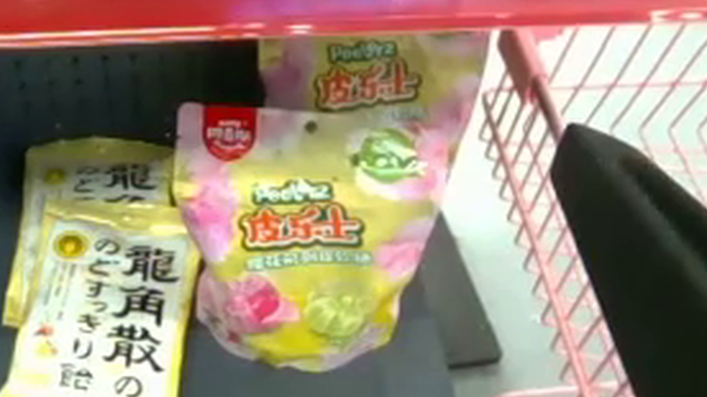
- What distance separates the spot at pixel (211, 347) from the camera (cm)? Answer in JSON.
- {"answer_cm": 63.6}
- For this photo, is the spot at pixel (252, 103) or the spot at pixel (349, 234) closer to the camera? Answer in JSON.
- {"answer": "spot at pixel (349, 234)"}
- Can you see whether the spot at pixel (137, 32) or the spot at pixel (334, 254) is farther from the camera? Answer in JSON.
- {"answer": "spot at pixel (334, 254)"}
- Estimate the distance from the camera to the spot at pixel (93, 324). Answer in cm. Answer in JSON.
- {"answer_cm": 60.4}
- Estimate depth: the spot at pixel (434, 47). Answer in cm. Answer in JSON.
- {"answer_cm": 65.1}
